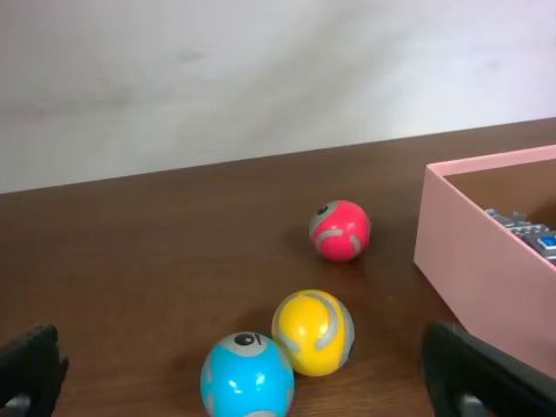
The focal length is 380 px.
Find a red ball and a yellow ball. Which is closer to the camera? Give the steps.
Red ball: pixel (341, 224), depth ≈ 34.8 cm
Yellow ball: pixel (312, 320), depth ≈ 24.9 cm
Comparison: 24.9 < 34.8
Answer: yellow ball
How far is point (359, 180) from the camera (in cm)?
51.2
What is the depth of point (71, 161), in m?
0.609
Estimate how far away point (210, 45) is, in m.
0.540
